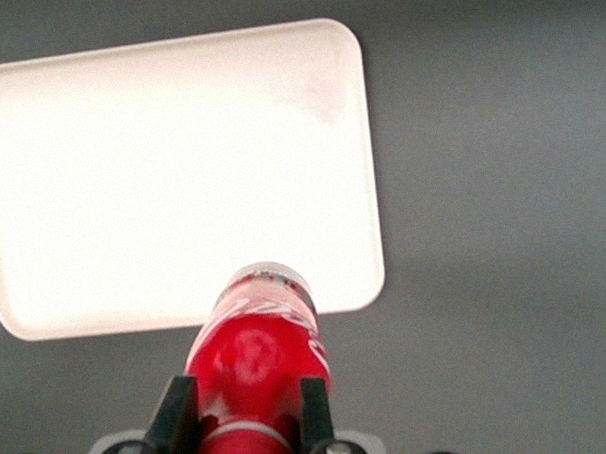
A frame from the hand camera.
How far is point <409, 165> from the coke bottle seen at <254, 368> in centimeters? Approximately 39.3 cm.
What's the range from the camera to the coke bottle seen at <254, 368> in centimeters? Approximately 15.6 cm.
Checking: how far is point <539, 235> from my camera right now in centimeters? Approximately 52.8 cm.
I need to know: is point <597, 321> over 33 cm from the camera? Yes.
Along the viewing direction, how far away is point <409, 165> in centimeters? Approximately 52.1 cm.
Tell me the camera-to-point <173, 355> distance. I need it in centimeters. Approximately 54.8 cm.
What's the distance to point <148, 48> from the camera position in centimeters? Approximately 50.8 cm.
